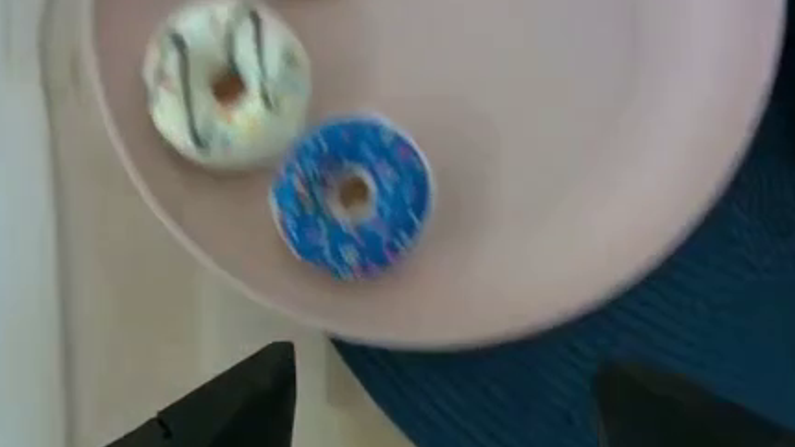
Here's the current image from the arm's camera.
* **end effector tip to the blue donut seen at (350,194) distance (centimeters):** 7.6
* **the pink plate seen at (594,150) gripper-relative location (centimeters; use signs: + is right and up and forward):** [5.0, 2.7, 8.6]
